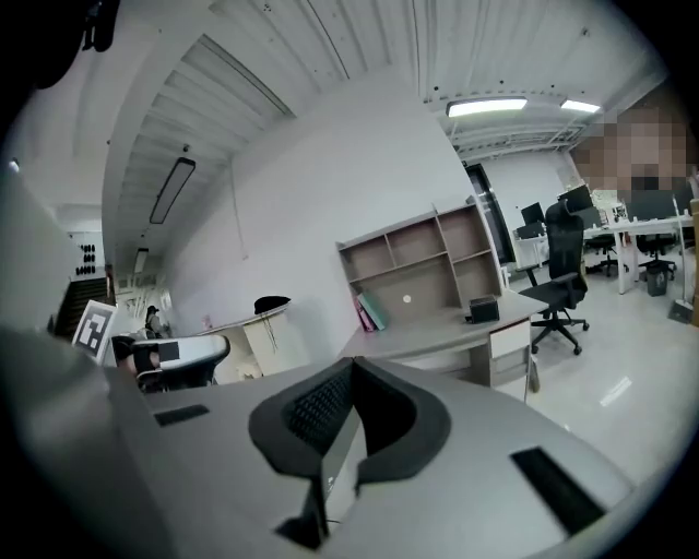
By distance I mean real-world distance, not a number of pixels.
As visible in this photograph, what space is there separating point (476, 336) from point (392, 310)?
574mm

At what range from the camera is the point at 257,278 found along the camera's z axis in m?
1.410

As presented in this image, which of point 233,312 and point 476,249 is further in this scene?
point 233,312

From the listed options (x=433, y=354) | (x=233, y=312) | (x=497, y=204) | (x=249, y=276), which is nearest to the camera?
(x=433, y=354)

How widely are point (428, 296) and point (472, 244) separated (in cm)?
43.5

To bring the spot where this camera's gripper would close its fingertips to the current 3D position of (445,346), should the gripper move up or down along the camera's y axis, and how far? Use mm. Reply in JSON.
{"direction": "down", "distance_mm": 231}

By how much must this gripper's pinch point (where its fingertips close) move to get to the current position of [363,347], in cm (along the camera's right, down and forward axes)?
(5.4, 29.6, 68.4)

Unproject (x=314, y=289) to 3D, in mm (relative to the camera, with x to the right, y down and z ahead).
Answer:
(-303, 88, 1237)

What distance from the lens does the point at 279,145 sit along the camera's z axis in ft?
4.059

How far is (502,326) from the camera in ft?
1.741

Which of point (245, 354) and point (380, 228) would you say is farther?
point (245, 354)

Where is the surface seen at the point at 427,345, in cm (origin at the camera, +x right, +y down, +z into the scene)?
(30.2, 27.6, 61.7)

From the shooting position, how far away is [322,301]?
122.4 centimetres

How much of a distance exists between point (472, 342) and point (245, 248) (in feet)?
6.113

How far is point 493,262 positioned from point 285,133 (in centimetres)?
197.8

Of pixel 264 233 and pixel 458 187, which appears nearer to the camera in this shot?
pixel 458 187

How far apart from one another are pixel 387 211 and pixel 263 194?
113.7cm

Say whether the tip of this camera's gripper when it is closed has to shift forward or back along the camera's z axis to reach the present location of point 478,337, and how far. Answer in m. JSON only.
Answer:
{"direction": "forward", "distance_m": 0.464}

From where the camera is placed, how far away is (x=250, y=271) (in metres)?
1.430

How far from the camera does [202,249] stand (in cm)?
170.7

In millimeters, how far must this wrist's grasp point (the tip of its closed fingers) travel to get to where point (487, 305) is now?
732

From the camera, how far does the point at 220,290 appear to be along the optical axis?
1.627 meters

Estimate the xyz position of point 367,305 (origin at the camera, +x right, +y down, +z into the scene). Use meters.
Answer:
(0.081, 0.158, 0.959)

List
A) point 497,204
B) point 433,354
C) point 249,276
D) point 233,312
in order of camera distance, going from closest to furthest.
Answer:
point 433,354 → point 249,276 → point 233,312 → point 497,204

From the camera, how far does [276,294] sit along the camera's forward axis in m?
1.352

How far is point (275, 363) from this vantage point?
0.908 metres

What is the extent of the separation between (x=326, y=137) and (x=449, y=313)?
1576mm
